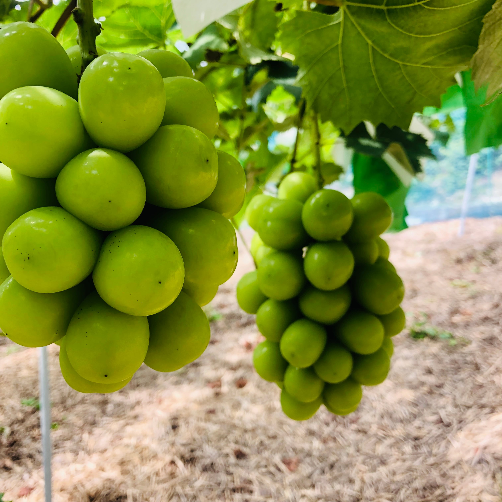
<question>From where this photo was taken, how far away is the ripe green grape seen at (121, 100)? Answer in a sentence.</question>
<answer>Looking through the camera, the ripe green grape seen at (121, 100) is about 22 centimeters away.</answer>
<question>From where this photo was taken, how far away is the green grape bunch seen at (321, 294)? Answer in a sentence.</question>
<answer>Looking through the camera, the green grape bunch seen at (321, 294) is about 35 centimeters away.</answer>
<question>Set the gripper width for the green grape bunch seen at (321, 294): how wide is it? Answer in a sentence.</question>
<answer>Edge to edge, the green grape bunch seen at (321, 294) spans 10 centimeters.</answer>
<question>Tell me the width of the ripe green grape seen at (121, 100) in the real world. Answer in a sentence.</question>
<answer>The real width of the ripe green grape seen at (121, 100) is roughly 3 centimeters.</answer>
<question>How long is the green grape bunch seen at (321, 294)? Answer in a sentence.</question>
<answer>Tip to tip, the green grape bunch seen at (321, 294) measures about 14 centimeters.</answer>
